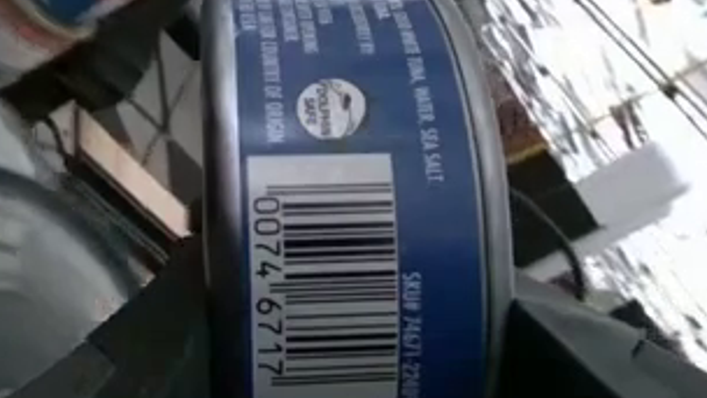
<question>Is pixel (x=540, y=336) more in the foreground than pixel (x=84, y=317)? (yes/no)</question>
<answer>yes</answer>
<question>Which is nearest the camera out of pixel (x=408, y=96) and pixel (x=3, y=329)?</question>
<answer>Pixel (x=408, y=96) is closer to the camera.</answer>
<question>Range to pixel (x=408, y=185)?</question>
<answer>Estimated at 8.7 cm.</answer>
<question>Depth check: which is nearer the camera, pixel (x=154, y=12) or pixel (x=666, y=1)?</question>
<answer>It looks like pixel (x=154, y=12) is nearer.</answer>
